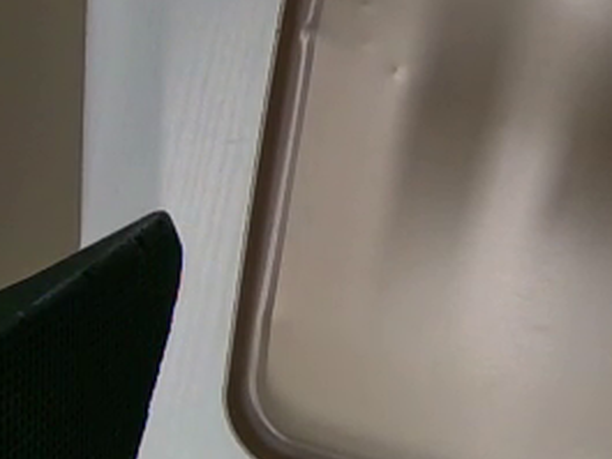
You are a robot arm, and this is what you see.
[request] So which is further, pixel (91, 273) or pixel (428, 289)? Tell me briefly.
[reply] Pixel (428, 289) is the farther one.
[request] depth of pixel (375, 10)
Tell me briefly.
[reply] It's about 9.7 inches away.
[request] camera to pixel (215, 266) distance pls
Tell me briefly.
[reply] That's 11.2 inches.
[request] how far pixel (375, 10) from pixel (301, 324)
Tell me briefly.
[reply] Approximately 3.7 inches.
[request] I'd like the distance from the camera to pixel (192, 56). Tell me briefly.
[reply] Pixel (192, 56) sits about 10.7 inches away.
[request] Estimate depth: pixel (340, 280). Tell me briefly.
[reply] The camera is 10.6 inches from pixel (340, 280).
